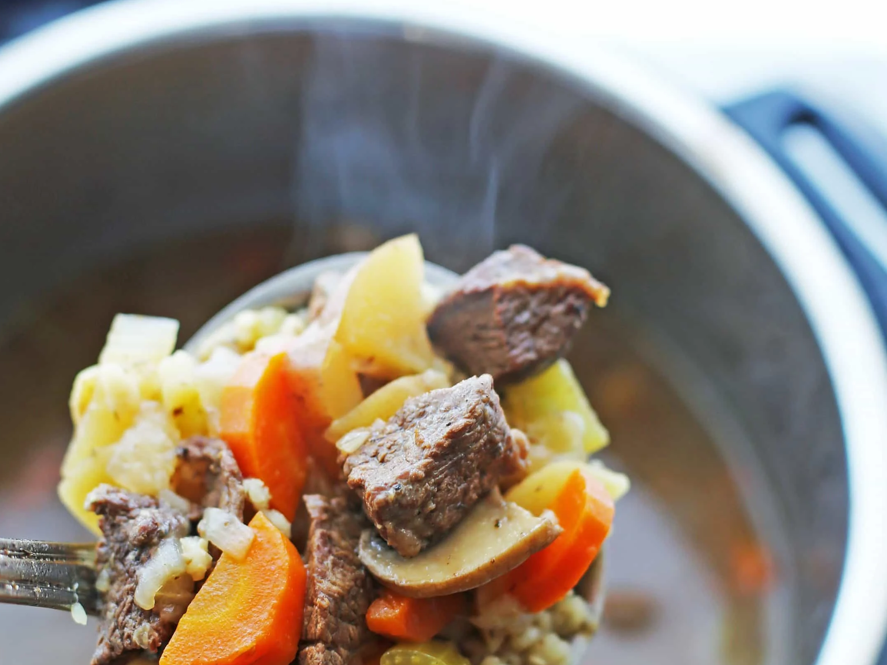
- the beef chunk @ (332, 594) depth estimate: 26 cm
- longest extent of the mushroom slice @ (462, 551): 3 cm
